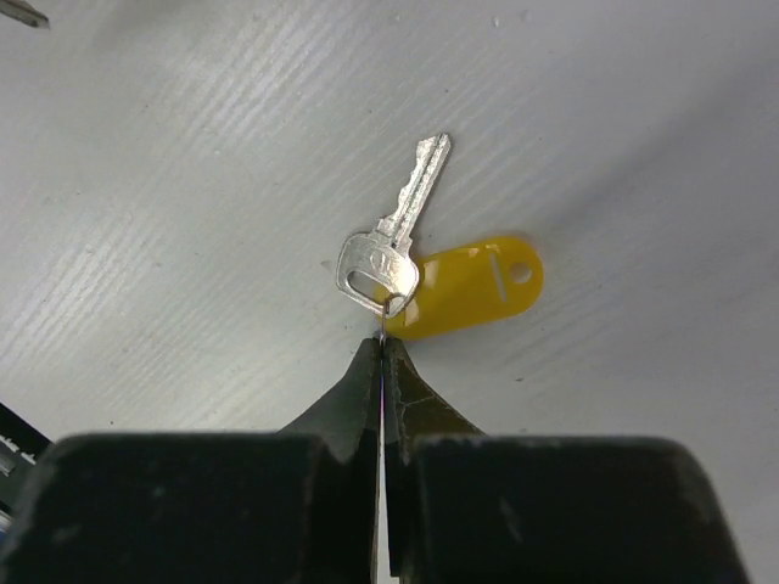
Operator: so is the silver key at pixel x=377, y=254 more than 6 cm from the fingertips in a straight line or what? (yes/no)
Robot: No.
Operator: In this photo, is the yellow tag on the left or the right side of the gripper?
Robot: right
